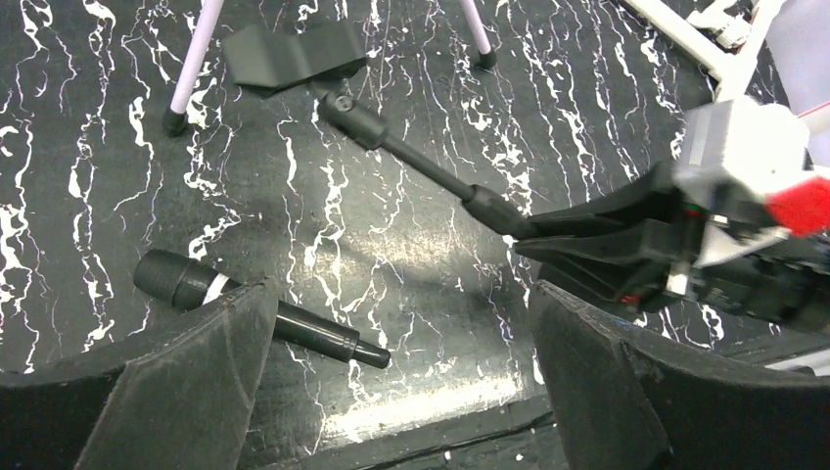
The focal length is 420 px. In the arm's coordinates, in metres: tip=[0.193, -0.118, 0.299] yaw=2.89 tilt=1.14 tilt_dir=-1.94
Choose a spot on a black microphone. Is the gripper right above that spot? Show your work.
Black microphone: at (171, 276)
Where the gripper would land: (335, 326)
Gap right in the picture ≈ -0.140 m
Gap up in the picture ≈ 0.037 m
Picture right, in the arm's axes = (cos(yaw), sin(yaw)) = (cos(2.89), sin(2.89)) = (-0.969, 0.249)
Picture up, in the arm's axes = (-sin(yaw), cos(yaw)) = (-0.249, -0.969)
Move = gap right * picture right + gap up * picture up = -0.140 * (-0.969, 0.249) + 0.037 * (-0.249, -0.969) = (0.126, -0.071) m
New position = tip + move = (0.193, -0.118) + (0.126, -0.071) = (0.319, -0.189) m
Distance to move = sqrt(0.126^2 + (-0.071)^2) = 0.145 m
Lined up (within 0.02 m)? 0.145 >= 0.02, so no
